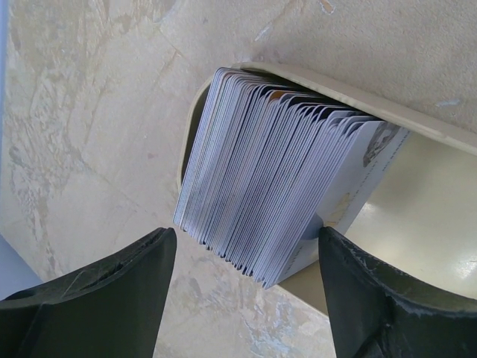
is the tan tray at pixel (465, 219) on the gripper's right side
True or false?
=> true
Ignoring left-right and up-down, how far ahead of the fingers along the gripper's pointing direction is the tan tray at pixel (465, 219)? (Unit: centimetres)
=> 0.8 centimetres
